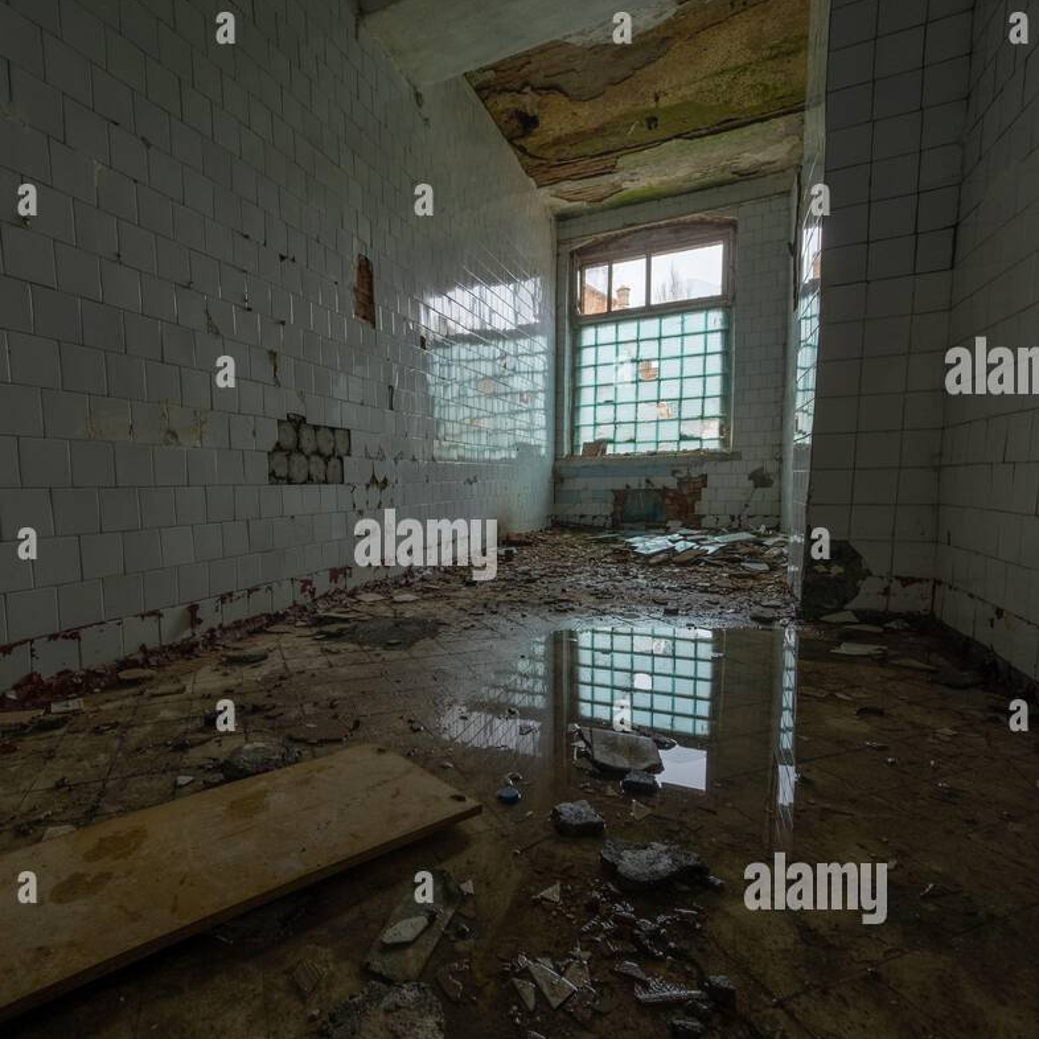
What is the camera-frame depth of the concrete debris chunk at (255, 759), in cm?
208.7
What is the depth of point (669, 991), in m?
1.114
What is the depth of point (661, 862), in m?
1.440
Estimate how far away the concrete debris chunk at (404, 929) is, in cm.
126.4
